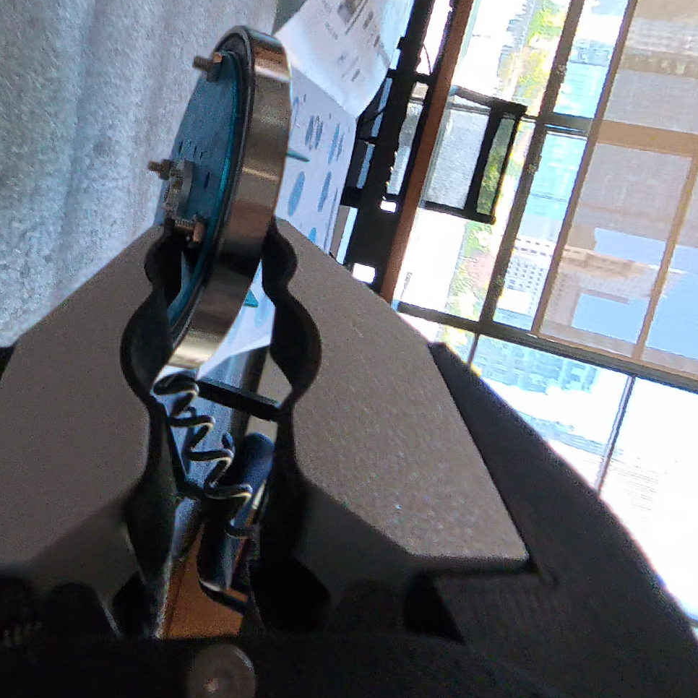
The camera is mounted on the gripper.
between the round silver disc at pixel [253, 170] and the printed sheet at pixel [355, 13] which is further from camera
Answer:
The printed sheet.
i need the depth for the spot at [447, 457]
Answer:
~0.082 m.
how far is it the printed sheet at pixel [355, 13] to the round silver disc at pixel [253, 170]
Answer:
~0.323 m.
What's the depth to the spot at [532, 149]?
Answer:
~3.482 m.
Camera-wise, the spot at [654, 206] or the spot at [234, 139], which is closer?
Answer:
The spot at [234, 139].
